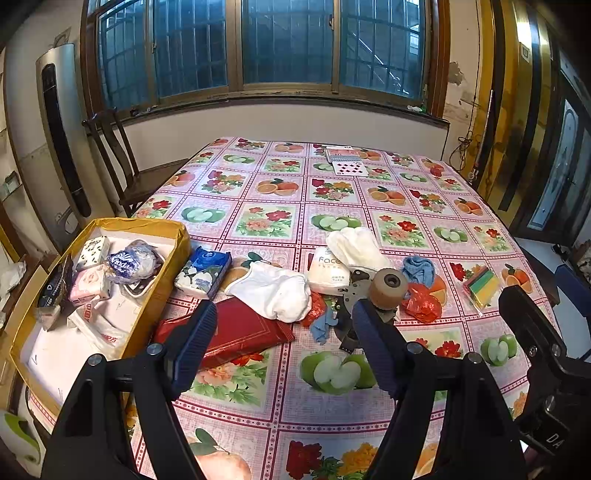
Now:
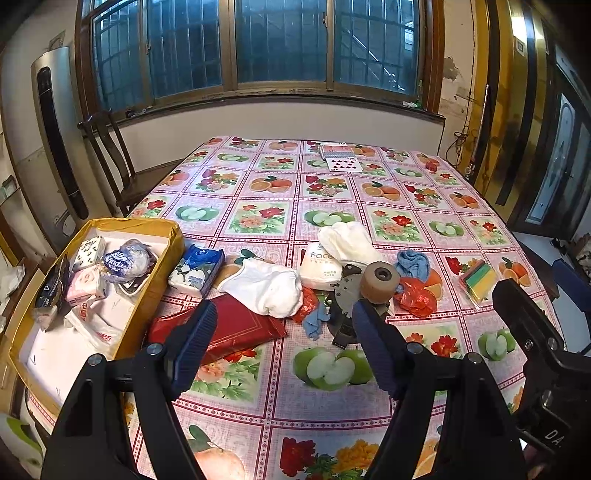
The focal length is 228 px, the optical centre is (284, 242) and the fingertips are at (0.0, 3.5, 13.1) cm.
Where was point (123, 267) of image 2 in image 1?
[129, 268]
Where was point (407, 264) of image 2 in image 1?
[413, 270]
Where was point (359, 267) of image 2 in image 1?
[368, 273]
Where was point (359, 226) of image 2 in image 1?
[367, 231]
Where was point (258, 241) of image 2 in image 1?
[265, 244]
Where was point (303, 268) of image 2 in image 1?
[311, 273]
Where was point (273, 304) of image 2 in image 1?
[282, 308]
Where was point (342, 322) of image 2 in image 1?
[350, 327]
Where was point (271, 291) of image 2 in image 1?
[280, 295]
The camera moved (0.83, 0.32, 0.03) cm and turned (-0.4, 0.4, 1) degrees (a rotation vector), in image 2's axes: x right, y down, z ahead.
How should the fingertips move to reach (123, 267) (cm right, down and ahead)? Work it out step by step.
Match in image 1: (129, 268)
Lens distortion: too large to triangulate
Depth ~ 22.7 cm
Right of the camera ~ -19.6 cm
Down from the camera ~ 3.0 cm
From the fingertips = (right, down, depth) - fingertips = (-19.6, 3.0, 22.7) - (0.0, 3.5, 13.1) = (-19.6, -0.5, 9.6) cm
Is that point where the fingertips would close? no
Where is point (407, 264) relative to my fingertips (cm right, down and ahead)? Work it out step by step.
Match in image 1: (413, 270)
Lens distortion: too large to triangulate
Depth ~ 26.4 cm
Right of the camera ~ 16.0 cm
Down from the camera ~ 2.9 cm
From the fingertips = (right, down, depth) - fingertips = (16.0, 2.9, 26.4) - (0.0, 3.5, 13.1) = (16.0, -0.6, 13.3) cm
Is that point where the fingertips would close? no
